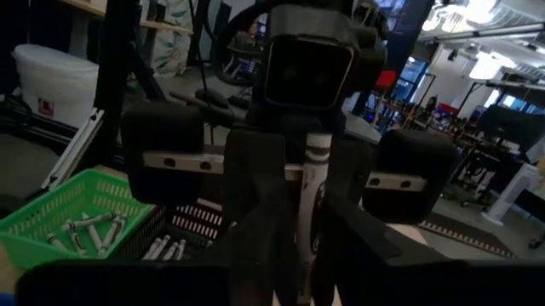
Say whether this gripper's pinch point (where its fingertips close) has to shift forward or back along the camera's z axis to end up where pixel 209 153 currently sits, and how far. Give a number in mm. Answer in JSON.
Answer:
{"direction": "forward", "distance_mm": 48}

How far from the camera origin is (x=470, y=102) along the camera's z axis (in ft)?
14.703

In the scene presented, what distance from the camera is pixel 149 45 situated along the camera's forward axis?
321.3 cm

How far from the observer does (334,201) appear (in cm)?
9.5

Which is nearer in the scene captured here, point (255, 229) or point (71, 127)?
point (255, 229)

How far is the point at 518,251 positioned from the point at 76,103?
14.719 ft

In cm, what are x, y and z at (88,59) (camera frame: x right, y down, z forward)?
(-144.3, -74.2, 212.0)

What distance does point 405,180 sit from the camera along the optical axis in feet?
0.539

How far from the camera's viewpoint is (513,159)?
354.7cm

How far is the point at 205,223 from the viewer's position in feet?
1.437

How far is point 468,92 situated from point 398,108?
1.157m

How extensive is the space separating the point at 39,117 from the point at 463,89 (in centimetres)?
540.9

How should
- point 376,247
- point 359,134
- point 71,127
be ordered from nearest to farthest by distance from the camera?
1. point 376,247
2. point 71,127
3. point 359,134

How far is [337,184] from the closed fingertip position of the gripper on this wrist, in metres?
0.033

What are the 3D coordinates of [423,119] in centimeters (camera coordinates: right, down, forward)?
(237.0, -56.4, 439.2)

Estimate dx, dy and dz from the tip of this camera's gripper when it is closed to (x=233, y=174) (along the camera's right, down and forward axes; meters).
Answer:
(-0.032, -0.008, 0.032)

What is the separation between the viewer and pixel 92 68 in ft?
5.757

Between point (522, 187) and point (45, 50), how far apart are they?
5078 millimetres

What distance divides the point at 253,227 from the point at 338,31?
0.398 feet

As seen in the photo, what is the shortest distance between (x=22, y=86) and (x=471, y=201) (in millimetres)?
4974

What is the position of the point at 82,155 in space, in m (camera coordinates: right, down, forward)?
(-0.323, 0.001, 0.458)

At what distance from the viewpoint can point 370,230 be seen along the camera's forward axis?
0.072 meters

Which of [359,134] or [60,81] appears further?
[60,81]

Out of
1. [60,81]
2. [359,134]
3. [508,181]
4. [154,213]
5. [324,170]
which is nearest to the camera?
[324,170]

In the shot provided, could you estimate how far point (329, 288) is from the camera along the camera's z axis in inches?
3.76

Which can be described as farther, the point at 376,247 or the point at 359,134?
the point at 359,134

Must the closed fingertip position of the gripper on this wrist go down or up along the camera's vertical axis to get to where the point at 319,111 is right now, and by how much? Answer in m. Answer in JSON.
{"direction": "up", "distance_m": 0.045}
